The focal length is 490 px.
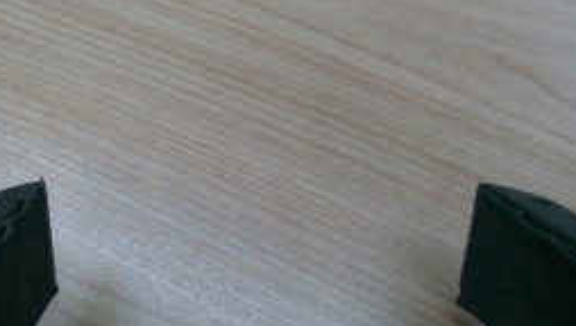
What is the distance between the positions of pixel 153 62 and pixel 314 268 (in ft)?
0.236

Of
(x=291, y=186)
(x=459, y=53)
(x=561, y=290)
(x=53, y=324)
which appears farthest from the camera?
(x=459, y=53)

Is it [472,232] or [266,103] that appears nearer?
[472,232]

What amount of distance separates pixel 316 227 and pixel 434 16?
0.246 feet

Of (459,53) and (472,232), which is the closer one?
(472,232)

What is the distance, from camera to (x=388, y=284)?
0.365 feet

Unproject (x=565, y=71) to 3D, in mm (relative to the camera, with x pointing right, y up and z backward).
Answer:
(73, 24, -143)

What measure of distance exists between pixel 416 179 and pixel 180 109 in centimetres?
6.2

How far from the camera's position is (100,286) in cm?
10.5

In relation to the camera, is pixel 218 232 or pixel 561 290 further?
pixel 218 232

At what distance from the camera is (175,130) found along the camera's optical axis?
12.6cm

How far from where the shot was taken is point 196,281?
108 millimetres

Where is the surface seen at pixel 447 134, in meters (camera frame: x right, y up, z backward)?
(0.039, 0.007, -0.131)

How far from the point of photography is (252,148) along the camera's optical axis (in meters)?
0.125

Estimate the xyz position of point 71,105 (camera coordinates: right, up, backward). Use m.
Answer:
(-0.059, 0.016, -0.127)

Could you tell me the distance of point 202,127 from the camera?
0.127 m

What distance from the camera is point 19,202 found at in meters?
0.075

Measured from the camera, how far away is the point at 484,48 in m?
0.145

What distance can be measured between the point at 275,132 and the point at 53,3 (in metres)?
0.082

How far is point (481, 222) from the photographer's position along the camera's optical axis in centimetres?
8.8

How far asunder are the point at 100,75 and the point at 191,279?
0.210 feet

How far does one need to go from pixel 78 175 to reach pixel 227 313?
0.051m

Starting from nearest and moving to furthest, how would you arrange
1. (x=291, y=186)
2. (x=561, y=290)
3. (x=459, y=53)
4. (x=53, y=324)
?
1. (x=561, y=290)
2. (x=53, y=324)
3. (x=291, y=186)
4. (x=459, y=53)
